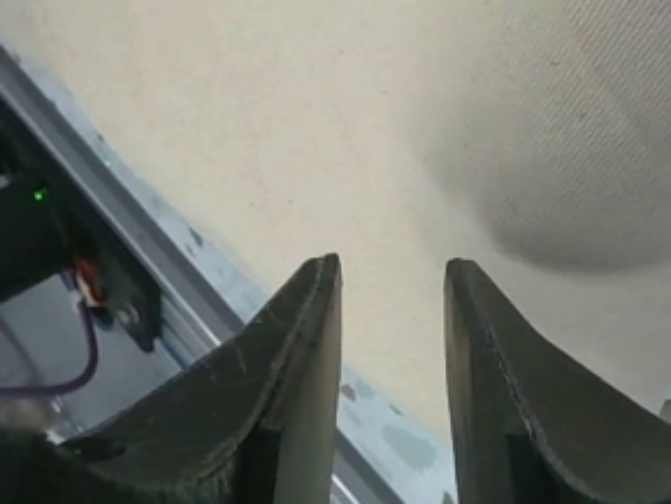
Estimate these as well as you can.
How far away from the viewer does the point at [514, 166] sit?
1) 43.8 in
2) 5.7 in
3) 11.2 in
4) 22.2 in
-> 2)
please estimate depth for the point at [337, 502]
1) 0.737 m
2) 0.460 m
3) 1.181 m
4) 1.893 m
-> 2)
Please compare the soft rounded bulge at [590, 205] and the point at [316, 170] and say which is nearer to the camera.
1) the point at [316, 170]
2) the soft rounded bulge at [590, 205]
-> 2)
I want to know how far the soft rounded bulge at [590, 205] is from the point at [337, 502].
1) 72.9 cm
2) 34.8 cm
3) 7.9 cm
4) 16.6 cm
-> 2)
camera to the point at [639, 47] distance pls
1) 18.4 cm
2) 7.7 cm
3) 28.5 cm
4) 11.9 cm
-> 4)
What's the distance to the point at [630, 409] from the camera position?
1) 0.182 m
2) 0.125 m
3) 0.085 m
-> 3)
